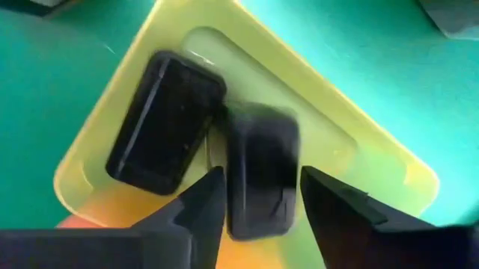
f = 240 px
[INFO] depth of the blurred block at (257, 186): 4.2 inches.
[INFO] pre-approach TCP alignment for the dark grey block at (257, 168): 0.2 inches left / 0.2 inches up.
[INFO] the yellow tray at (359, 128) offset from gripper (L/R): 3.5 inches right.
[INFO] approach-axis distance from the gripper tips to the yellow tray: 3.9 inches.
